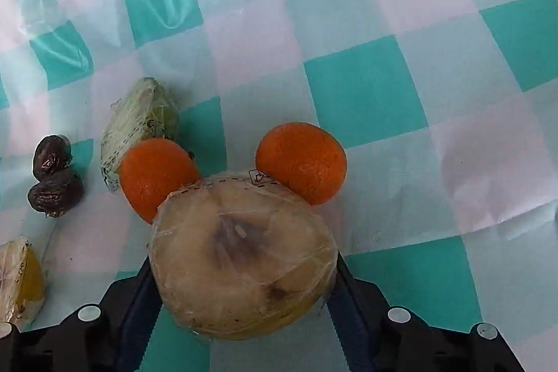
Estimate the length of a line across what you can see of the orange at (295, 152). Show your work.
Actual span ≈ 3.9 cm
Edges: (266, 133), (342, 183)
Span in pixels = √((342 − 266)² + (183 − 133)²) = 91 px
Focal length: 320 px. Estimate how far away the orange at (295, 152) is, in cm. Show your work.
Distance = focal length × actual span ÷ span in pixels = 320 × 3.9 ÷ 91 = 13.7 cm
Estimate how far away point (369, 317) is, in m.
0.07
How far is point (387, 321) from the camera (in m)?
0.07
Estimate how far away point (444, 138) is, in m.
0.13
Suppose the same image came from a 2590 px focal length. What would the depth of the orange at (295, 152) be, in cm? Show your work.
Distance = focal length × actual span ÷ span in pixels = 2590 × 3.9 ÷ 91 = 111.0 cm
